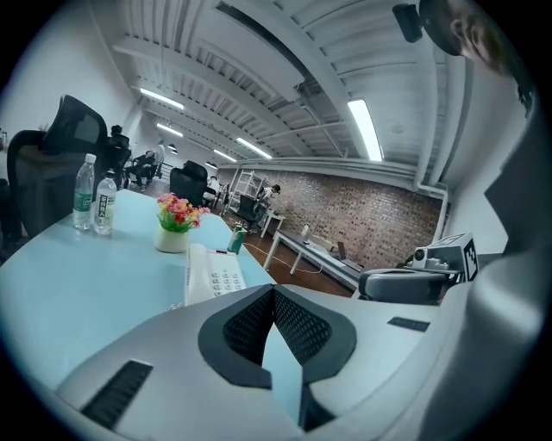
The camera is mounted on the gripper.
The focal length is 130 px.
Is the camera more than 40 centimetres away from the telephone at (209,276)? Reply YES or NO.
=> NO
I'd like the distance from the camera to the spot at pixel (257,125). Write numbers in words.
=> three hundred twenty-three centimetres
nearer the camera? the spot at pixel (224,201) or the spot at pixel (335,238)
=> the spot at pixel (335,238)
